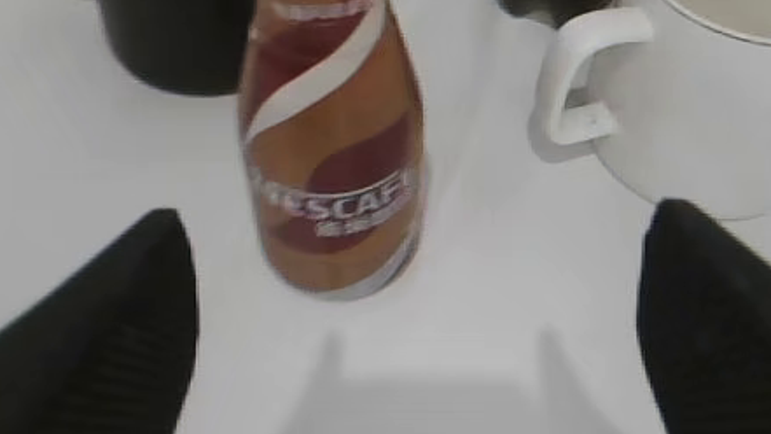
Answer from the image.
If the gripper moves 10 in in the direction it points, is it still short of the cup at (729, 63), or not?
nope

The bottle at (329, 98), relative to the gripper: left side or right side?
left

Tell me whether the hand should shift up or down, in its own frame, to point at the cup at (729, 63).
down

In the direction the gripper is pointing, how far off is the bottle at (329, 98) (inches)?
4.1 in

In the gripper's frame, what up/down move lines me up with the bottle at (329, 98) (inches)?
down 0.8 in

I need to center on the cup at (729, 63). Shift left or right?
right

